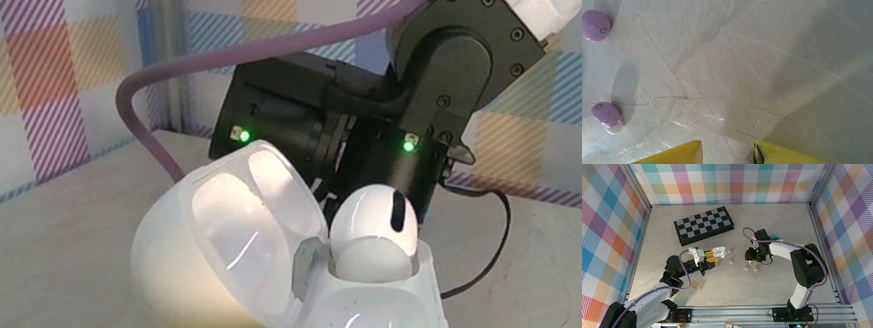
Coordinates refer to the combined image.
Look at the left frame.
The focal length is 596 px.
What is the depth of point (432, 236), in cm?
61.7
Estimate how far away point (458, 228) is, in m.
0.63
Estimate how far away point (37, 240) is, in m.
0.57
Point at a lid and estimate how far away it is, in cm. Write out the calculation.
Pixel: (211, 248)
Edge pixels: (180, 181), (287, 326)
Apparent size = sqrt((287 - 180)^2 + (326 - 181)^2) = 180 px
Actual size ≈ 2.0 cm
Depth = focal length * actual size / apparent size = 596 * 2.0 / 180 = 6.6 cm
